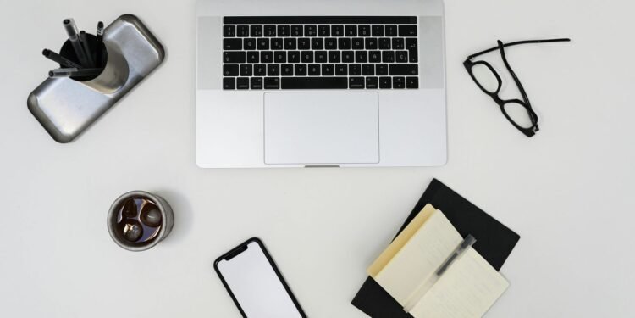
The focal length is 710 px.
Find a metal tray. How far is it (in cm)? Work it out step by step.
Position in the image: (91, 103)
Edge pixels: (44, 128), (152, 35)
Size in the image = sqrt((152 - 44)^2 + (128 - 35)^2) = 143 px
Physical size: about 20.0 cm
Distance from the camera = focal length * physical size / size in the image = 710 * 20.0 / 143 = 99.3 cm
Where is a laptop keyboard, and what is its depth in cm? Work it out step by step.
Position in the image: (319, 53)
Edge pixels: (223, 53), (416, 52)
Size in the image = sqrt((416 - 223)^2 + (53 - 52)^2) = 193 px
Physical size: about 26.8 cm
Distance from the camera = focal length * physical size / size in the image = 710 * 26.8 / 193 = 98.6 cm
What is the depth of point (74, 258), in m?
0.99
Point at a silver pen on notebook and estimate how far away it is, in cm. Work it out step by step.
Position in the image: (438, 273)
Edge pixels: (404, 310), (472, 237)
Size in the image = sqrt((472 - 404)^2 + (310 - 237)^2) = 100 px
Physical size: about 13.7 cm
Distance from the camera = focal length * physical size / size in the image = 710 * 13.7 / 100 = 97.3 cm
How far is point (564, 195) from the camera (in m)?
1.00
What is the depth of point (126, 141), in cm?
99.6
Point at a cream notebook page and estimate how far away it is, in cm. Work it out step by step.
Position in the image: (416, 256)
Edge pixels: (386, 291), (448, 220)
Size in the image = sqrt((448 - 386)^2 + (291 - 220)^2) = 94 px
Physical size: about 12.7 cm
Distance from the camera = focal length * physical size / size in the image = 710 * 12.7 / 94 = 95.9 cm
